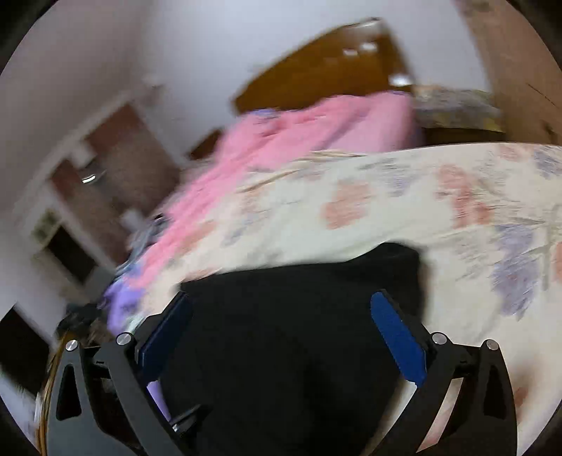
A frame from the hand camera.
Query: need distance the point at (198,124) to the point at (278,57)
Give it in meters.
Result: 1.88
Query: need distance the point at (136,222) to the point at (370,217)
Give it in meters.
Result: 4.43
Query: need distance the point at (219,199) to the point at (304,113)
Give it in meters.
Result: 0.89
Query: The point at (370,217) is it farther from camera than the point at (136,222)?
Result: no
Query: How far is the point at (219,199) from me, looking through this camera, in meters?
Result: 0.96
